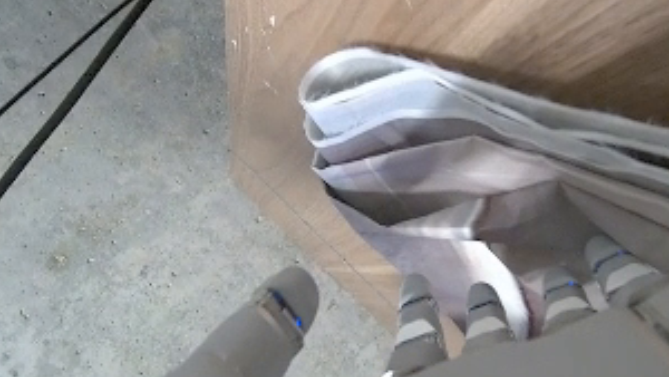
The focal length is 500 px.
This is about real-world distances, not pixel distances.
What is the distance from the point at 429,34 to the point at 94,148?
852 mm

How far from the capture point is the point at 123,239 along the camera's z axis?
0.898 m

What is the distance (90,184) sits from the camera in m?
0.903

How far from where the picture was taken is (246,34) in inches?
12.48

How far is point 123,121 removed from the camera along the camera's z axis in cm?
92.5

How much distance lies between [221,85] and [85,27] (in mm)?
234

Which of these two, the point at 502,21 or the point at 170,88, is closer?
the point at 502,21

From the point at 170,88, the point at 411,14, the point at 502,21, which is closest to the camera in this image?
the point at 502,21

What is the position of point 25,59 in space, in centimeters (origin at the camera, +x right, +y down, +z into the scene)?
(-50.2, -19.4, 91.8)

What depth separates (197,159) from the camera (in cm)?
93.6

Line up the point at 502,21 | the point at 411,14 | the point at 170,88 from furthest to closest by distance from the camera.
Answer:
the point at 170,88
the point at 411,14
the point at 502,21

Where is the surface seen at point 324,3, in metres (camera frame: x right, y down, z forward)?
(-0.003, -0.072, 0.219)

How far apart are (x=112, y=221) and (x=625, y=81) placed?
895 mm

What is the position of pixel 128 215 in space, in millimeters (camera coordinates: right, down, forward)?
(-344, 45, 904)

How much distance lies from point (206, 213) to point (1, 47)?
0.405 m

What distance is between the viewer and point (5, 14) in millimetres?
928

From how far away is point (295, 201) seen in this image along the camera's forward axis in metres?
0.624

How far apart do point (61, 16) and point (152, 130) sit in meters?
0.227

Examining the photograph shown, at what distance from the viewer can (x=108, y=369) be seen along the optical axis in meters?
0.868

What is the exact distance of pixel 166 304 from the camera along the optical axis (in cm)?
89.4

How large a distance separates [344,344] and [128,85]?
57.6cm
